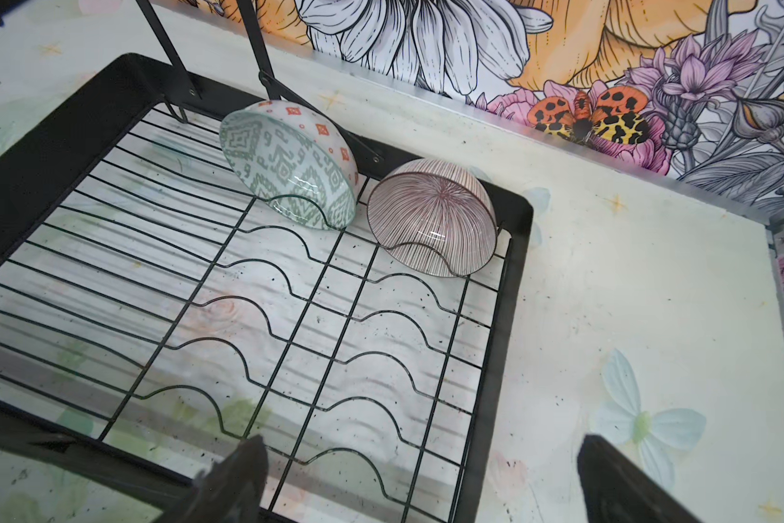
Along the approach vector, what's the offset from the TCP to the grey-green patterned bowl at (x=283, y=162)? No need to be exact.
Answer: approx. 26 cm
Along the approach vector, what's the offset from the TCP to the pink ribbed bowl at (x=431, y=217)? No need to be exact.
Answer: approx. 24 cm
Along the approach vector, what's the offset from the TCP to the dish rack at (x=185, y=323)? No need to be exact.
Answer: approx. 17 cm
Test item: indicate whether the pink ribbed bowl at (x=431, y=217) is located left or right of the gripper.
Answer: right
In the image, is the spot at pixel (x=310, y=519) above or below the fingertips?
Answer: below
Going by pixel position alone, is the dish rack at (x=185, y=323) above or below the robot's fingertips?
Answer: above
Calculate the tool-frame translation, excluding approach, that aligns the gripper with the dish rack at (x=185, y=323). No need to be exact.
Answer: left 20 cm; down 7 cm
